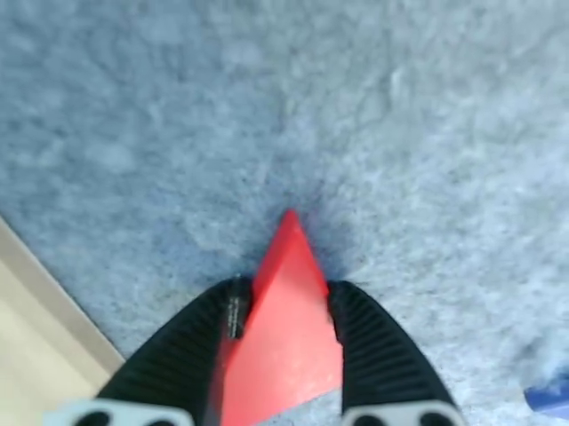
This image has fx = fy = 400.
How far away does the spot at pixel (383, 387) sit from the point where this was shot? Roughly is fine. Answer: 8 centimeters
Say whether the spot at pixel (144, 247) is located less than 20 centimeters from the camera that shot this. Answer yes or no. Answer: Yes
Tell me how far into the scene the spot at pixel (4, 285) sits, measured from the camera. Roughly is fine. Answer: 11 centimeters
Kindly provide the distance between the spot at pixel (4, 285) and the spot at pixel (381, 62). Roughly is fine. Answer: 11 centimeters
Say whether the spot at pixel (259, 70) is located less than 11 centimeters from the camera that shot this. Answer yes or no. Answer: Yes
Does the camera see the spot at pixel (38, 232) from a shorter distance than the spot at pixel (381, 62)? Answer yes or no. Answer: No
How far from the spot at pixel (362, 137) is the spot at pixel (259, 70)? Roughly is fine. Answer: 3 centimeters
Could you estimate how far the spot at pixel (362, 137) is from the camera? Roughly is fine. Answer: 9 centimeters
